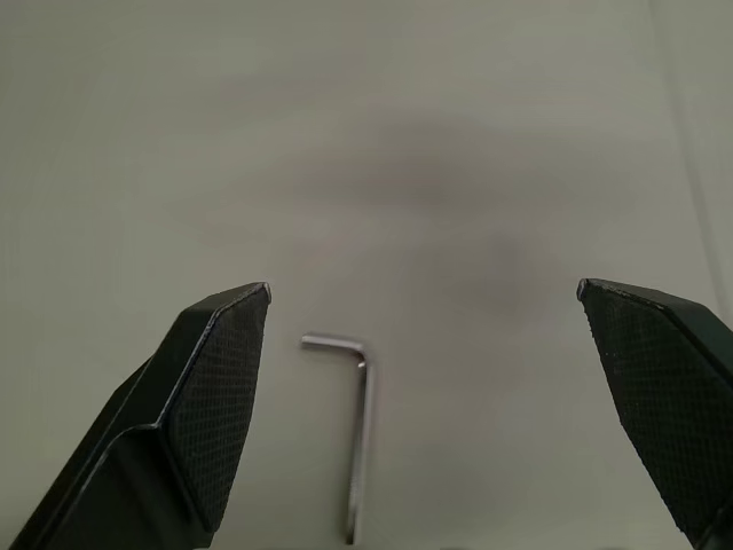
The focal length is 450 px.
Which one is less deep in the scene, the loose hex key at (x=357, y=431) or the spot at pixel (x=644, y=393)?
=> spot at pixel (x=644, y=393)
How far away does the spot at pixel (x=700, y=445) sit from the point where this was shot, in centimeters? Leave out the unit.
=> 6.4
Range to the spot at pixel (x=704, y=372), in centimeters? Leave out the unit.
=> 6.3
Estimate how far from the lens the spot at pixel (x=674, y=435) is. (Unit: centimeters) Leave out the unit.
=> 7.0
The spot at pixel (x=214, y=379) — depth, in centimeters? Leave out the unit.
=> 7.1
Find the depth of the spot at pixel (x=636, y=346). (Unit: centimeters) Leave out the unit.
=> 8.0
